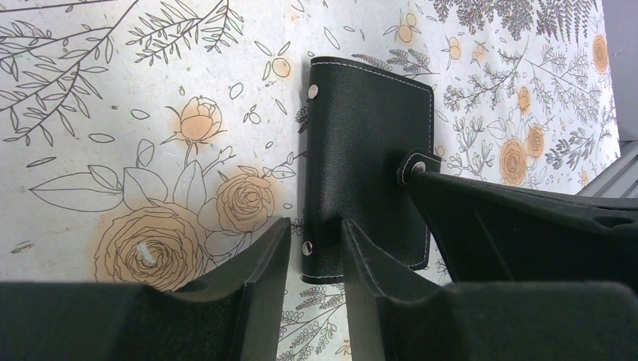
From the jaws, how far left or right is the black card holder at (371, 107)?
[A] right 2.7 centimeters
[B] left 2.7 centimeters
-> A
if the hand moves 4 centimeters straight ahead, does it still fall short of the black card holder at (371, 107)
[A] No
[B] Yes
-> B
